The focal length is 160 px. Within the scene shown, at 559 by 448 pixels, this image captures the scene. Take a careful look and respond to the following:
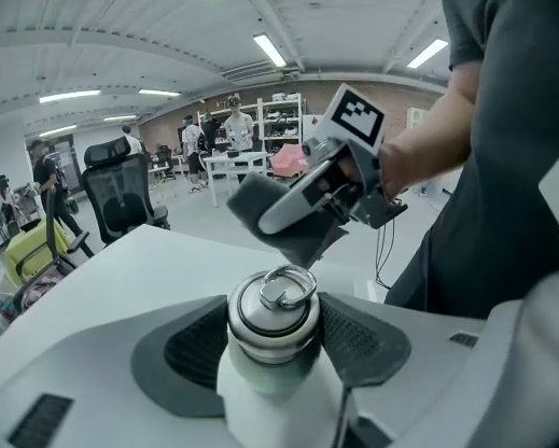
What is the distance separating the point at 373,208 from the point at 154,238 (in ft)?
1.61

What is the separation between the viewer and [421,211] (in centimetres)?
226.0

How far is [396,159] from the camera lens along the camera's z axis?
169 millimetres

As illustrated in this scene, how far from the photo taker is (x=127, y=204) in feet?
2.94

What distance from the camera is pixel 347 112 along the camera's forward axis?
0.14 m

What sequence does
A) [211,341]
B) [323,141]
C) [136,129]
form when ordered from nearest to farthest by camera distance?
1. [211,341]
2. [323,141]
3. [136,129]

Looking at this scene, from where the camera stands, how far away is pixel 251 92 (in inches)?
141.44

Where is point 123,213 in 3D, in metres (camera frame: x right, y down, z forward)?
(-1.127, -0.063, 0.894)

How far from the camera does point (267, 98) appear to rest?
362.5cm

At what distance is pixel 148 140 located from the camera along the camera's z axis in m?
4.51

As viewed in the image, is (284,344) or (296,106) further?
(296,106)

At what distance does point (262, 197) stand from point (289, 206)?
0.03 meters

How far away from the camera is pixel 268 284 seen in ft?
0.32

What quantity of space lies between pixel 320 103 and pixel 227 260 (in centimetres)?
458.5

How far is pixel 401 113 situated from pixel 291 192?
500.9 centimetres

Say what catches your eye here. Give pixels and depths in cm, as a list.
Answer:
- drink container (273, 310): 9.4 cm

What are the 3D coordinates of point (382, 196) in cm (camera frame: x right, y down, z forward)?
(12.7, -3.3, 18.1)

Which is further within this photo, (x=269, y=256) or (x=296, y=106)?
(x=296, y=106)
